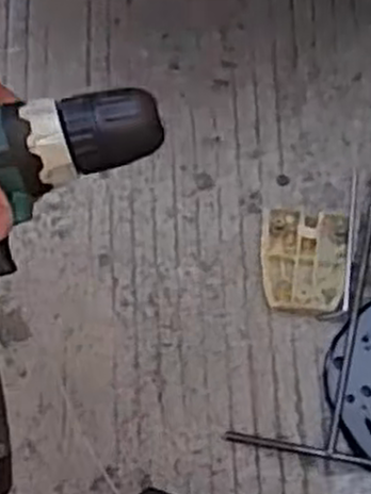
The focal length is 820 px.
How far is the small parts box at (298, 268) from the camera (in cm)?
80.6
